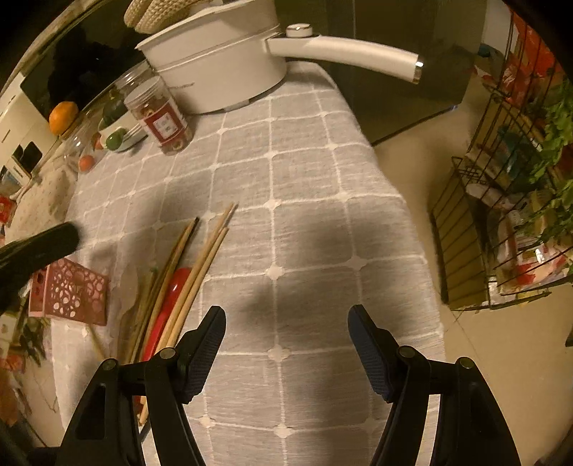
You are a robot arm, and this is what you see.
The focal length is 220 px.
The estimated depth of the white pot at (222, 68) from the camera is 0.211m.
The estimated depth of the spot at (215, 159) from the camera is 0.252m.
The estimated depth of the red-labelled jar at (161, 118) from the camera is 0.214m.
The estimated depth of the red spoon at (172, 301) from the camera is 0.188m.
The estimated depth of the spot at (303, 298) from the camera is 0.178m.
The estimated depth of the spot at (189, 184) from the camera is 0.245m.
Between the spot at (126, 361) and the spot at (413, 185), the greater distance from the camera belongs to the spot at (413, 185).
